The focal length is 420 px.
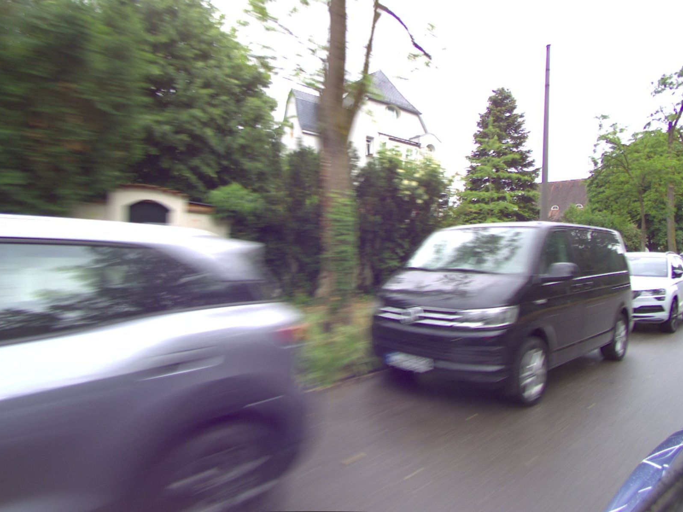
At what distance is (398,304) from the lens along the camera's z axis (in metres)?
4.85

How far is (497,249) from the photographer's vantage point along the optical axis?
7346mm

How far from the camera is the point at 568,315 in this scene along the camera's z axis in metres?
4.87

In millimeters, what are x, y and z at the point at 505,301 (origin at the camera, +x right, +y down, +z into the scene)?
(1560, 419, 4148)

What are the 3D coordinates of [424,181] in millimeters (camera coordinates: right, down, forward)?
(2506, -2191, 13030)

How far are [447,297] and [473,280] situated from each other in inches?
14.2

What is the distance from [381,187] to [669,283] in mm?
6502

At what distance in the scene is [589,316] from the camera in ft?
17.7

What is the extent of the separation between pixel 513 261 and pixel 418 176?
24.9 ft

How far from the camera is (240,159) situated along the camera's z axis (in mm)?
14895

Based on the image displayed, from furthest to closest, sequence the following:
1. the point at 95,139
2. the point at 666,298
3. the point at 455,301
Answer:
the point at 666,298 > the point at 95,139 > the point at 455,301

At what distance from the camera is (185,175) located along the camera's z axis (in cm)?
1397

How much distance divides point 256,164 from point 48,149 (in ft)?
29.6

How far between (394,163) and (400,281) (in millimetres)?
8086

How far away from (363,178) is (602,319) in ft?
21.6

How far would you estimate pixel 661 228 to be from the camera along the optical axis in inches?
1754

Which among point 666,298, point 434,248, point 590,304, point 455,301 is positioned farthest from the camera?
point 666,298

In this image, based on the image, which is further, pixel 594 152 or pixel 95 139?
pixel 594 152

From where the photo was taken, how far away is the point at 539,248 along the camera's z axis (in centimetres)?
478

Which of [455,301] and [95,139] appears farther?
[95,139]

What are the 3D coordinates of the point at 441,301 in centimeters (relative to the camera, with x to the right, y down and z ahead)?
(100, 44, 436)

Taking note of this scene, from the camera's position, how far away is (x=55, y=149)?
6.05 meters

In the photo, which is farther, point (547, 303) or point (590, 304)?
point (590, 304)
